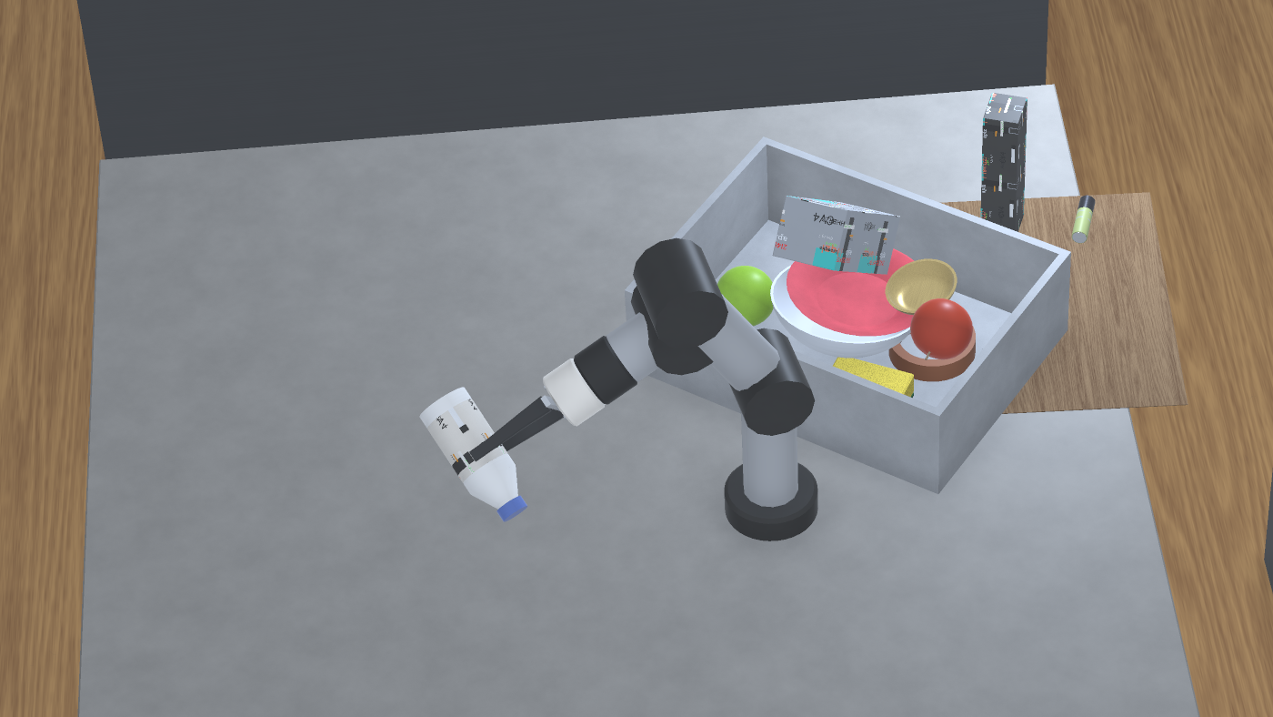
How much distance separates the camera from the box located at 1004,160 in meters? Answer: 4.57 m
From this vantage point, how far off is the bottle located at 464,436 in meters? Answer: 4.16 m
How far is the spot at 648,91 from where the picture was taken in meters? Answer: 4.98 m
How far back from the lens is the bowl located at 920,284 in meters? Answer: 4.49 m
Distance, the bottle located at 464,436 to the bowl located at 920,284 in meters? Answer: 0.62 m
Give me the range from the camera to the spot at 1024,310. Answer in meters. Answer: 4.39 m
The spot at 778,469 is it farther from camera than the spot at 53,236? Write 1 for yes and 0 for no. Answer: 0
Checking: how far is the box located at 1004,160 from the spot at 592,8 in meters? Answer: 0.60 m
